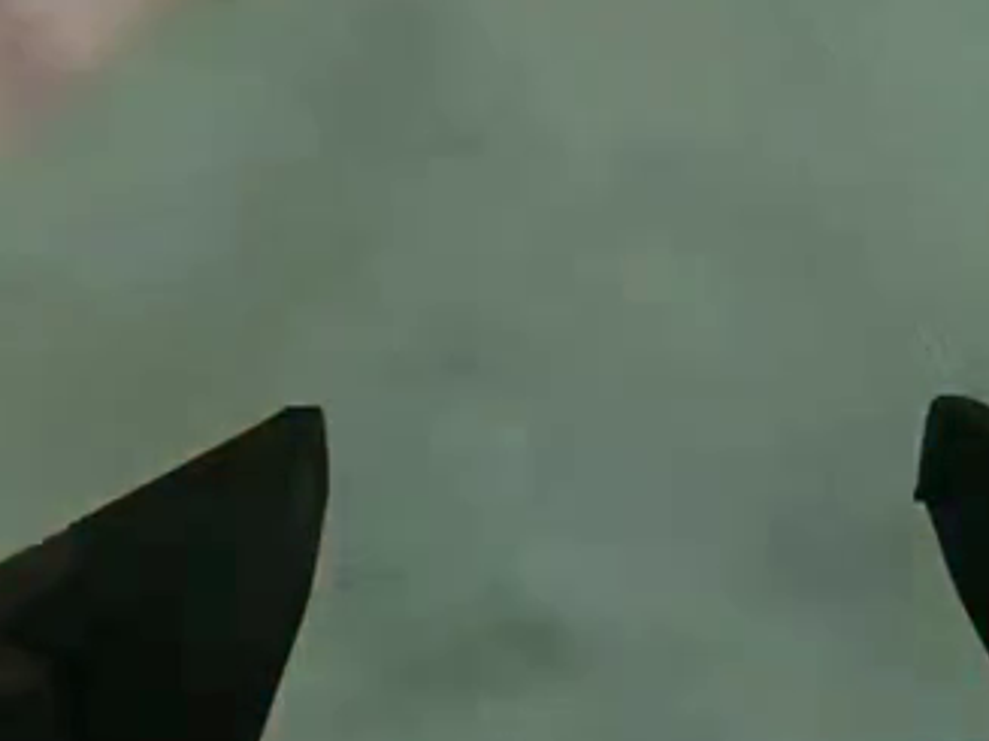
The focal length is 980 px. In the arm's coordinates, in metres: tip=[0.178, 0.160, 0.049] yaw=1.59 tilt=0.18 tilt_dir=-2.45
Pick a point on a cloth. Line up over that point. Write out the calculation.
Cloth: pixel (588, 240)
Where the gripper would land: (633, 314)
Gap right in the image ≈ -0.008 m
Gap up in the image ≈ 0.012 m
Image right, in the arm's axes = (cos(yaw), sin(yaw)) = (cos(1.59), sin(1.59)) = (-0.019, 1.000)
Image up, in the arm's axes = (-sin(yaw), cos(yaw)) = (-1.000, -0.019)
Move = gap right × image right + gap up × image up = -0.008 × (-0.019, 1.000) + 0.012 × (-1.000, -0.019) = (-0.012, -0.008) m
Goal = tip + move = (0.178, 0.160) + (-0.012, -0.008) = (0.166, 0.152) m
Distance to move = √((-0.012)² + (-0.008)²) = 0.014 m
Lined up before the move (within 0.02 m)? 0.014 < 0.02, so yes
